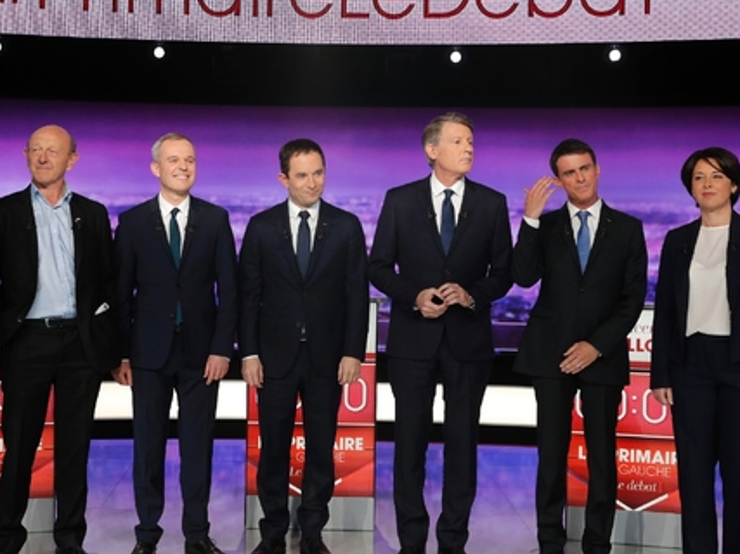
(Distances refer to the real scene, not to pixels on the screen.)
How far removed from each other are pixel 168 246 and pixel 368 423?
63.8 inches

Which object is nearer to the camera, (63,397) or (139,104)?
(63,397)

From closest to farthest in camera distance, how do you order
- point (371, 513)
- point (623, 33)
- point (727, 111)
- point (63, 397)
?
point (63, 397) < point (371, 513) < point (623, 33) < point (727, 111)

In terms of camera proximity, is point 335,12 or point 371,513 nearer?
point 371,513

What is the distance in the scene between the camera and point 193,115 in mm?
8444

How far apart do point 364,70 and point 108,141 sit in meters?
2.25

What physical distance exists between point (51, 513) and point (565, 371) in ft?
9.11

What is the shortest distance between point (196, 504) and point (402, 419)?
3.40ft

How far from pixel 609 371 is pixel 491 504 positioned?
1.84m

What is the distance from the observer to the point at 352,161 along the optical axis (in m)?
8.55

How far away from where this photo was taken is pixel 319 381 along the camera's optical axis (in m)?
4.66

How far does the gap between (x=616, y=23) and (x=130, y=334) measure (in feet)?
13.9

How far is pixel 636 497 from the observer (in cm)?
537

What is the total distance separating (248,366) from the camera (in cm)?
465

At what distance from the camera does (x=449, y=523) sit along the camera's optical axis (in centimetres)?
463

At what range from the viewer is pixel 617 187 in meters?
8.55

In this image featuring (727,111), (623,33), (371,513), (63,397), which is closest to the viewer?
(63,397)

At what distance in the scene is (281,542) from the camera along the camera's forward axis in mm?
4803

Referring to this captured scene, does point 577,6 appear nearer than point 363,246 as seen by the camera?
No

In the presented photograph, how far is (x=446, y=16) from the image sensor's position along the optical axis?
7.14 meters

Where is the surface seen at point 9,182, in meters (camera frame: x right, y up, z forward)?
(-3.00, 0.78, 8.21)

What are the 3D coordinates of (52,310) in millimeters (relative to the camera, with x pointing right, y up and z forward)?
(-1405, -151, 4402)

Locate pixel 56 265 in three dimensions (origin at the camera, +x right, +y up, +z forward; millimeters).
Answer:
(-1396, 49, 4417)
